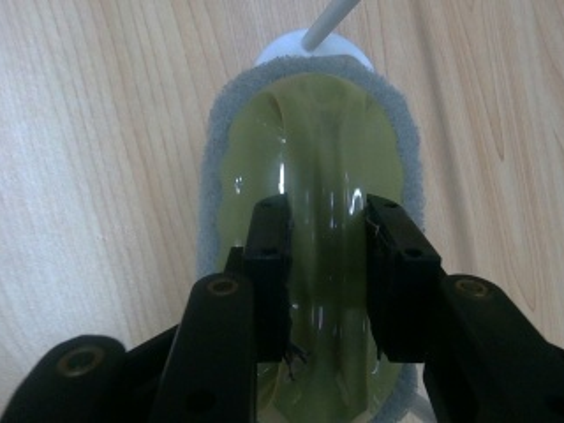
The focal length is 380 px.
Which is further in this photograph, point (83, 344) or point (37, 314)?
point (37, 314)

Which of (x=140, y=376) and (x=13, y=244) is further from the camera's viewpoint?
(x=13, y=244)

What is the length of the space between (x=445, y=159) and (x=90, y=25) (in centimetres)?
19.4

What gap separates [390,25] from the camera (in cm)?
21.0

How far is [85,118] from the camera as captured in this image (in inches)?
6.64

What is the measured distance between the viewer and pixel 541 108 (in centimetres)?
24.2

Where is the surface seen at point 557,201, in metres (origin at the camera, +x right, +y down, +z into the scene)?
(0.181, -0.006, 0.247)

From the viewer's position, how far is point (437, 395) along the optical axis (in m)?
0.070

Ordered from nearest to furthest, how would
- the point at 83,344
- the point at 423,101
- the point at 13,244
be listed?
the point at 83,344, the point at 13,244, the point at 423,101

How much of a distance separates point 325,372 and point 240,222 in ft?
0.157

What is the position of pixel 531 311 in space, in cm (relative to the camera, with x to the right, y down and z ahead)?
(16.0, 6.4, 24.2)

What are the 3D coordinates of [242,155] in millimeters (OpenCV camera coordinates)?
(-11, -16, 111)

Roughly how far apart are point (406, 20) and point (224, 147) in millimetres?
155

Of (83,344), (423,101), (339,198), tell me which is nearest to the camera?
(83,344)

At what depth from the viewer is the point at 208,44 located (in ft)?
0.602

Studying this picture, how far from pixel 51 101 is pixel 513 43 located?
25.9cm

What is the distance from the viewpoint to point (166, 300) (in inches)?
7.06

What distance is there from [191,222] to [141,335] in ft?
0.185

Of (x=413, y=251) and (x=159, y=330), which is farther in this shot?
(x=159, y=330)

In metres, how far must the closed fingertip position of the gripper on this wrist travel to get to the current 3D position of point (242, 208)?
0.023

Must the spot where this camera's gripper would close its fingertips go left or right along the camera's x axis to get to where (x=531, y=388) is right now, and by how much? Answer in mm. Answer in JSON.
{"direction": "right", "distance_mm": 22}

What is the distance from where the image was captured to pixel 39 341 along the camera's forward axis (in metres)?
0.164

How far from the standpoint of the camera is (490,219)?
0.232 meters

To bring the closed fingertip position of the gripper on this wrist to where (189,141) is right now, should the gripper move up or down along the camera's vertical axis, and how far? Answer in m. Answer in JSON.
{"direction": "up", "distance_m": 0.039}

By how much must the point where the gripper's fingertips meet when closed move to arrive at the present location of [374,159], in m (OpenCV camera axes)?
(0.017, -0.022, 0.001)

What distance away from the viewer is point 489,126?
23.0cm

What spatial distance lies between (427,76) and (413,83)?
0.011 meters
